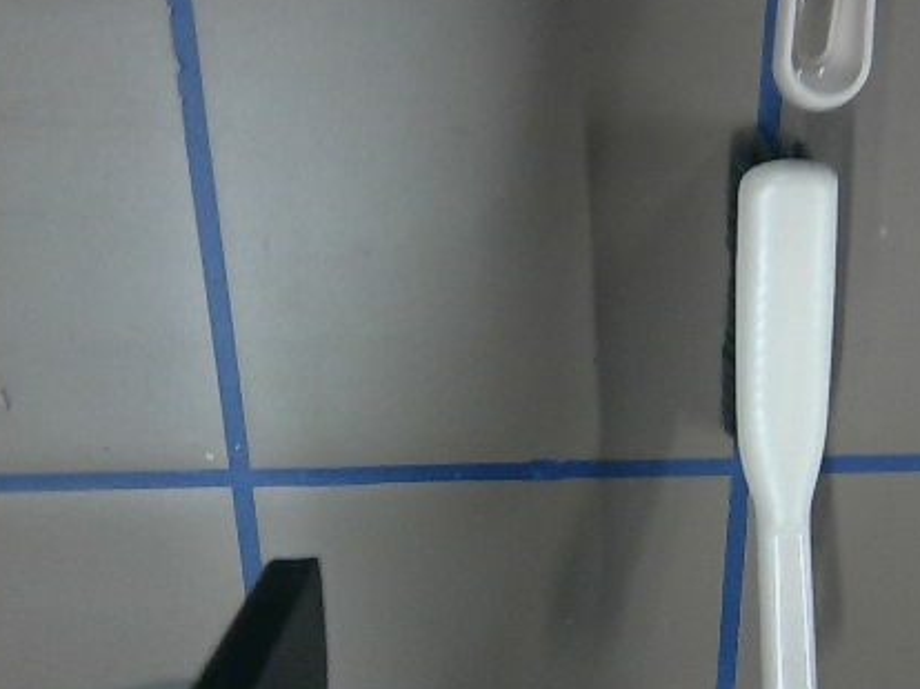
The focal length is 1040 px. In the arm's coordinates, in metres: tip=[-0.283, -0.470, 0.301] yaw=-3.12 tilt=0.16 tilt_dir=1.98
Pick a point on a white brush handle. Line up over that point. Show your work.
White brush handle: pixel (785, 196)
Spot straight below the gripper: (556, 180)
Error right in the picture ≈ 0.085 m
Error up in the picture ≈ 0.002 m
Picture right, in the arm's axes = (cos(yaw), sin(yaw)) = (cos(-3.12), sin(-3.12)) = (-1.000, -0.022)
Picture up, in the arm's axes = (-sin(yaw), cos(yaw)) = (0.022, -1.000)
Move = error right * picture right + error up * picture up = 0.085 * (-1.000, -0.022) + 0.002 * (0.022, -1.000) = (-0.085, -0.004) m
New position = tip + move = (-0.283, -0.470) + (-0.085, -0.004) = (-0.368, -0.474) m
Distance to move = sqrt((-0.085)^2 + (-0.004)^2) = 0.085 m
Lined up already (within 0.02 m)? 0.085 >= 0.02, so no
